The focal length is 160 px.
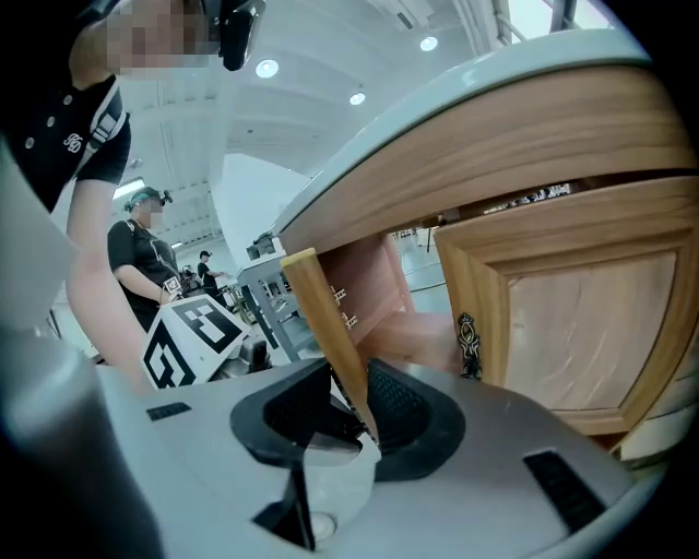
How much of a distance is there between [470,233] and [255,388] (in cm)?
16.0

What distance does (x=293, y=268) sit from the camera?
93 mm

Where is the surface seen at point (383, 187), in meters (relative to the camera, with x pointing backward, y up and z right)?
(-0.133, 0.080, 0.031)

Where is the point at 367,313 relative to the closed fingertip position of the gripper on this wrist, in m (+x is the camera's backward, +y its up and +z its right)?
(-0.328, -0.045, 0.058)

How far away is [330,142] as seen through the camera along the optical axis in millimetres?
5417

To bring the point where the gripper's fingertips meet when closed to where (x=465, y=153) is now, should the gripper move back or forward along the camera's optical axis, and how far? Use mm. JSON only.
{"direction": "back", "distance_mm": 27}

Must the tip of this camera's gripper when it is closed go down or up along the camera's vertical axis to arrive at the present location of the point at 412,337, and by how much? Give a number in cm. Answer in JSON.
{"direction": "down", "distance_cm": 8.8}

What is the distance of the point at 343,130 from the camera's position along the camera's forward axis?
16.608 feet

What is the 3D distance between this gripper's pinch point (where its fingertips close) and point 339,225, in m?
0.143

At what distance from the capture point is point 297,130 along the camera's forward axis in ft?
14.855

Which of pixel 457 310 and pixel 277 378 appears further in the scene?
pixel 457 310

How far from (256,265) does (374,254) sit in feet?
2.298

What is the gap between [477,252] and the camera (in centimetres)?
10.3

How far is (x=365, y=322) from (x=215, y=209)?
3195 millimetres

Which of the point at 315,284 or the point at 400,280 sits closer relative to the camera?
the point at 315,284

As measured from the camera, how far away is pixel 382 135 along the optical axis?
10.9cm

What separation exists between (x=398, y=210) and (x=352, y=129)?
7.340 meters

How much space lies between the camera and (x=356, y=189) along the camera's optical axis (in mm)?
153

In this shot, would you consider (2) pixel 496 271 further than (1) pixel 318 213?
No

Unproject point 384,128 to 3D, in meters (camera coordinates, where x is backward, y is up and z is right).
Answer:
(-0.104, 0.121, 0.030)

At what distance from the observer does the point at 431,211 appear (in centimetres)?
11.5

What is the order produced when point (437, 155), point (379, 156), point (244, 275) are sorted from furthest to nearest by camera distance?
1. point (244, 275)
2. point (379, 156)
3. point (437, 155)

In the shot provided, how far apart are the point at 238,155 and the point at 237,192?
1101mm

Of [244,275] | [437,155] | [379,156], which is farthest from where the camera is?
[244,275]

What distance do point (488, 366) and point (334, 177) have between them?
255 mm

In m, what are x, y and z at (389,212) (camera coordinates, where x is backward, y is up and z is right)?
(-0.141, 0.059, 0.037)

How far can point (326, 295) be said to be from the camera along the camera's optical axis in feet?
0.317
